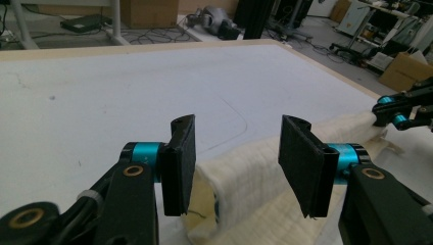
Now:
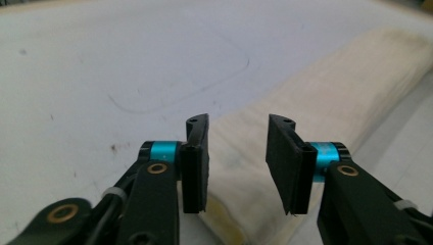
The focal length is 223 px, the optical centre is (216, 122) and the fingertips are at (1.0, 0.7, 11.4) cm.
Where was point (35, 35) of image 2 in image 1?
[63, 82]
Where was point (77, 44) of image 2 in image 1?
[99, 94]
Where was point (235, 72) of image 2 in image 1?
[235, 135]
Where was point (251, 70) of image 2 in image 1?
[249, 134]
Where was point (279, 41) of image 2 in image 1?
[270, 109]
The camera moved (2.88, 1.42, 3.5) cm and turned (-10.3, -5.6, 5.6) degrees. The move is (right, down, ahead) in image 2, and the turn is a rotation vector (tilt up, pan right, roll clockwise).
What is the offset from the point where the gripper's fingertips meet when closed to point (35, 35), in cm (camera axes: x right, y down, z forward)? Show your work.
Match in image 1: (63, 82)
Lens distortion: small
Without the rotation = (63, 82) rotated by (10.3, 5.6, -5.6) degrees = (83, 57)
Shift in x = 83 - 35 = 48 px
Pixels from centre = 83 - 216 = -133 px
Depth = (focal length * move right - pixels from centre * move ahead) / shift = (223 * 2.88 - (-133) * 3.5) / 48 = (642.24 - (-465.5)) / 48 = 1107.74 / 48 = 23.1 cm
Right of the camera ≈ -19.1 cm
Down from the camera ≈ -9.2 cm
From the fingertips = (right, down, depth) - fingertips = (-19.1, -9.2, 23.1) - (1.0, 0.7, 11.4) = (-20.1, -9.9, 11.7) cm
Would closing now pinch that exact spot? no
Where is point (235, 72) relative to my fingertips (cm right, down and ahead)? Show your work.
Match in image 1: (235, 135)
Lens distortion: small
Without the rotation = (235, 135) rotated by (10.3, 5.6, -5.6) degrees = (257, 92)
Shift in x = 257 - 235 = 22 px
Pixels from centre = 257 - 216 = 41 px
Depth = (focal length * move right - pixels from centre * move ahead) / shift = (223 * 2.88 - 41 * 3.5) / 22 = (642.24 - 143.5) / 22 = 498.74 / 22 = 22.7 cm
Right of the camera = (x - centre x) * depth / focal length = (235 - 216) * 22.7 / 223 = 1.9 cm
Down from the camera = (y - centre y) * depth / focal length = (72 - 122) * 22.7 / 223 = -5.1 cm
From the fingertips = (right, down, depth) - fingertips = (1.9, -5.1, 22.7) - (1.0, 0.7, 11.4) = (0.9, -5.8, 11.3) cm
Would closing now pinch that exact spot? no
